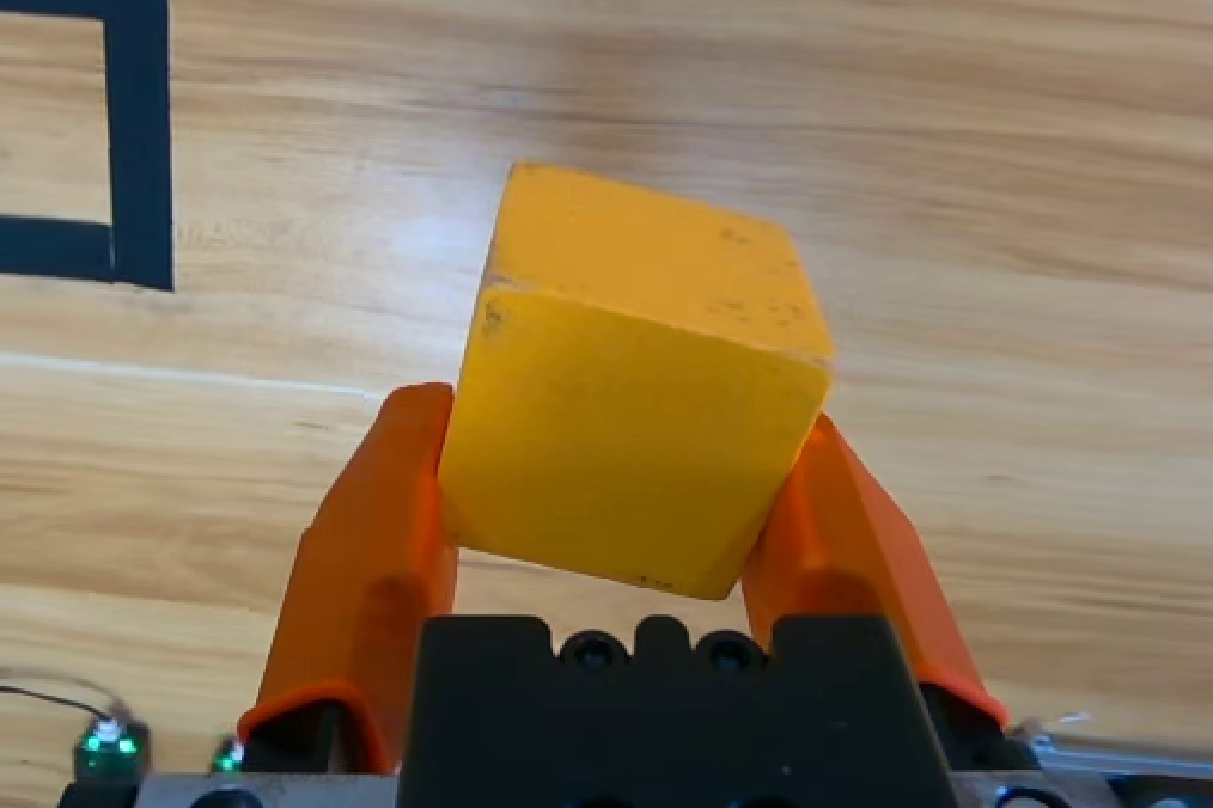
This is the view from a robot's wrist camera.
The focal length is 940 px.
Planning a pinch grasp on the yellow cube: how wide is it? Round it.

0.04 metres

